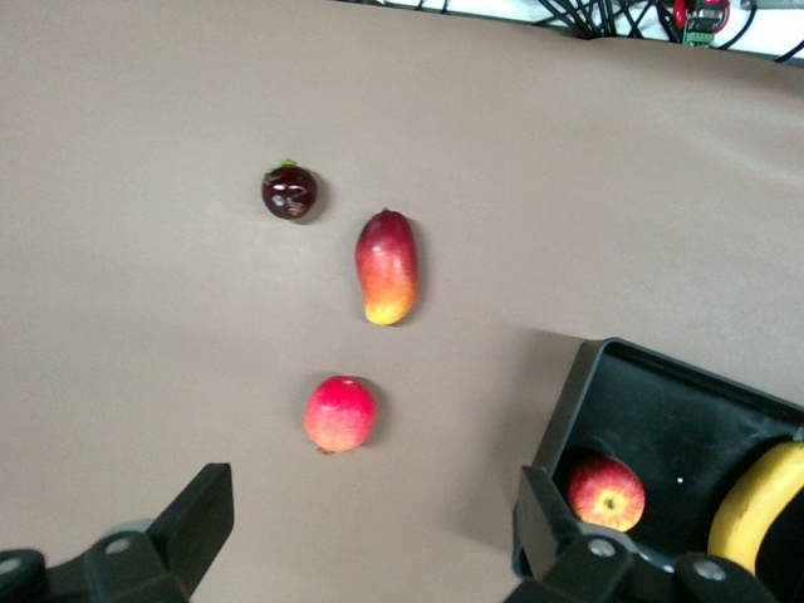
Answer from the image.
Input: How far to go forward till I'm level with the apple near [604, 493]?
a) 50.7 cm b) 29.0 cm c) 88.8 cm d) 155.4 cm
Output: b
Input: How far to go forward till I'm level with the small dark fruit near [289, 185]?
a) 37.3 cm b) 60.4 cm
Output: a
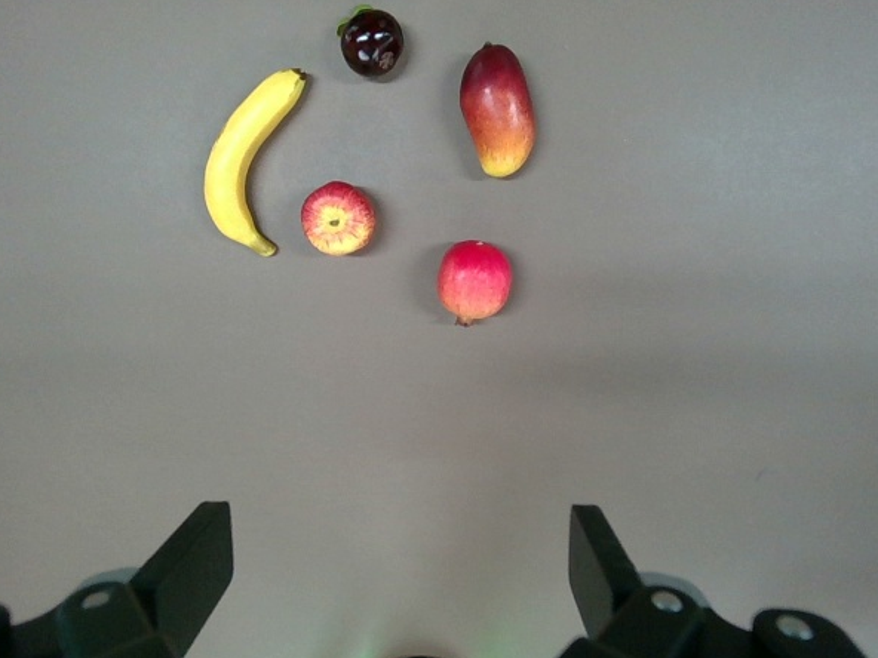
Input: How far to go forward till I'm level with the small round red-and-yellow streaked apple near [337, 215]?
a) 161.2 cm b) 321.8 cm c) 80.8 cm d) 40.5 cm
Output: d
